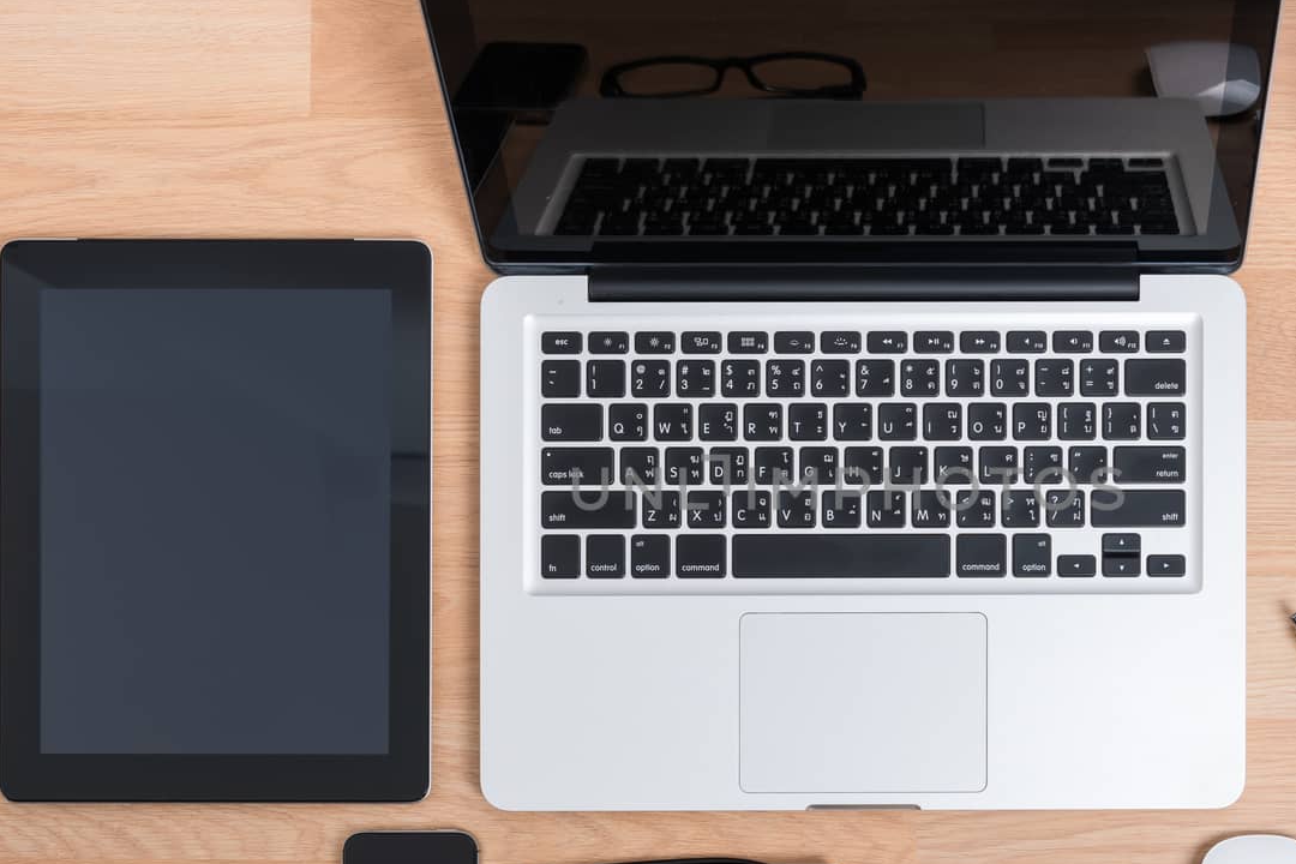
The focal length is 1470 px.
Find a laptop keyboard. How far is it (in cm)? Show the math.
Position in the image: (862, 459)
Edge pixels: (533, 459), (1189, 453)
Span in the image = √((1189 − 533)² + (459 − 453)²) = 656 px
Real span ≈ 27.9 cm
Distance = focal length × real span ÷ span in the image = 1470 × 27.9 ÷ 656 = 62.5 cm
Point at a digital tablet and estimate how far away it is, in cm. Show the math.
Position in the image: (213, 521)
Edge pixels: (213, 798), (216, 245)
Span in the image = √((216 − 213)² + (798 − 245)²) = 553 px
Real span ≈ 23.7 cm
Distance = focal length × real span ÷ span in the image = 1470 × 23.7 ÷ 553 = 63.0 cm
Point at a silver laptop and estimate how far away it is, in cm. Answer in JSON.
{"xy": [856, 318], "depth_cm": 62.9}
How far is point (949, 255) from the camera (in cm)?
61.7
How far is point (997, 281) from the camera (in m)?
0.625
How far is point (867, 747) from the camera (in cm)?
62.5
